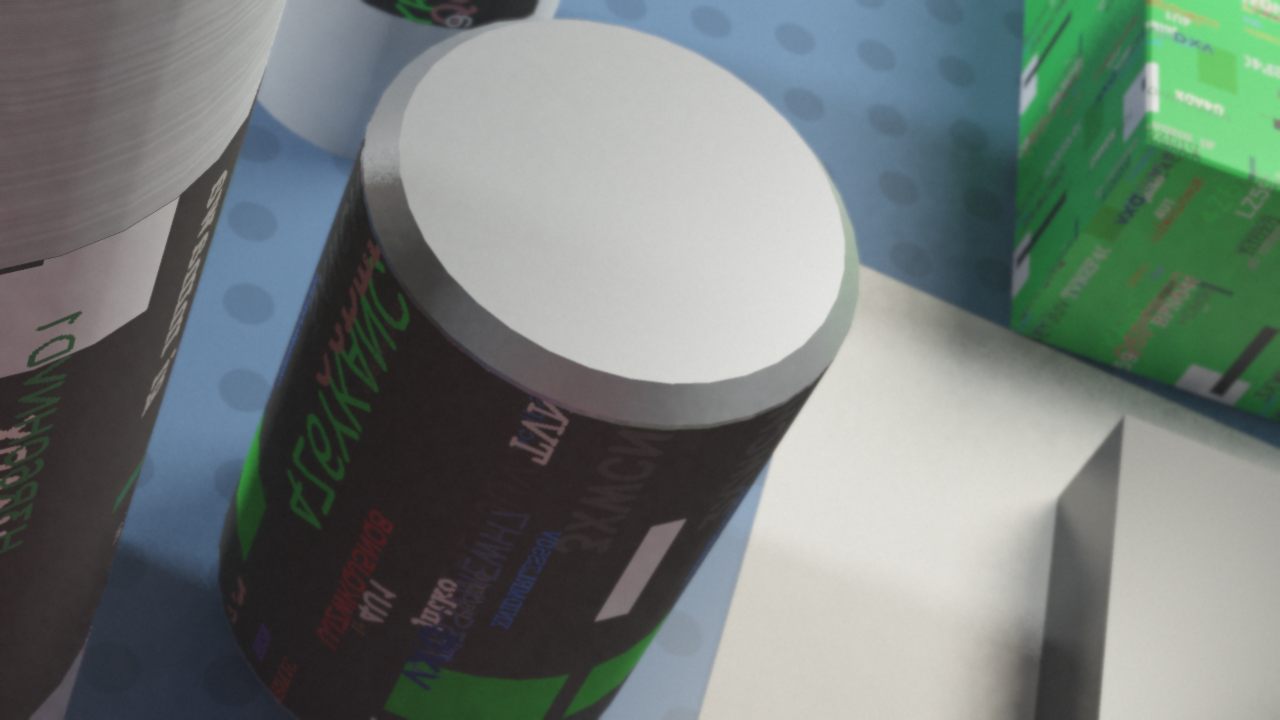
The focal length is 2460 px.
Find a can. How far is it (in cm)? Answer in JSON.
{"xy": [529, 377], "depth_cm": 32.4}
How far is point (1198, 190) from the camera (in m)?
0.477
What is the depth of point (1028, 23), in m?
0.573
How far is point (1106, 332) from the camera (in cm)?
51.0
